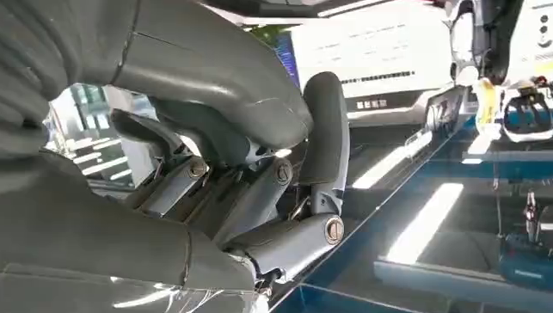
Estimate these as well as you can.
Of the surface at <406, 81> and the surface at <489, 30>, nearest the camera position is the surface at <489, 30>.
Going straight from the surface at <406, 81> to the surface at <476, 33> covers 5.57m.
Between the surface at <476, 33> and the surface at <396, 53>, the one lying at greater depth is the surface at <396, 53>.
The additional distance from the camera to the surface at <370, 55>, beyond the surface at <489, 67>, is 5.51m.
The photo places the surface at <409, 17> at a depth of 6.51m.
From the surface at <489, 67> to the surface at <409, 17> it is 5.53m.
